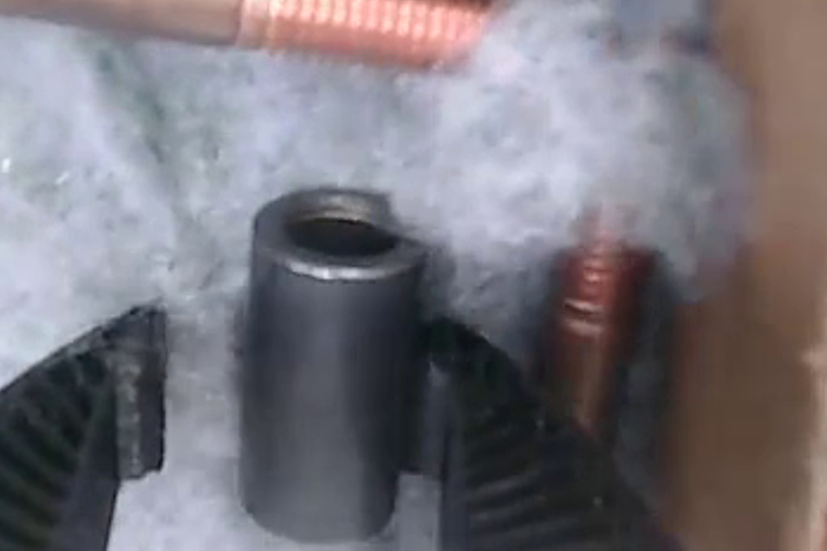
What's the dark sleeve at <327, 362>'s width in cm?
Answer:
2.1 centimetres
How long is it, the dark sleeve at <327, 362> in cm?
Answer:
3.8 centimetres
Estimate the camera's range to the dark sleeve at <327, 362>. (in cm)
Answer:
10.9 centimetres
